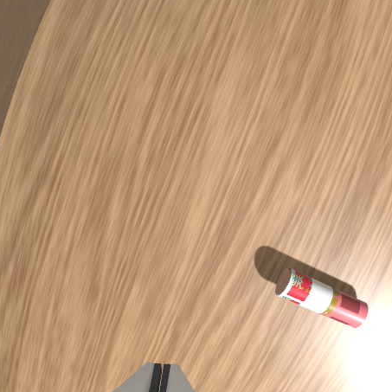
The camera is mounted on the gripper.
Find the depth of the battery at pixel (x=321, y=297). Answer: 227 mm
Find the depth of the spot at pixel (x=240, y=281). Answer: 248 mm
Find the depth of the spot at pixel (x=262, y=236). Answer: 242 mm
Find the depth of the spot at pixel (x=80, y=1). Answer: 219 mm
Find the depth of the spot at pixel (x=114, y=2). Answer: 219 mm
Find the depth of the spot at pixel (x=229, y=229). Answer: 242 mm
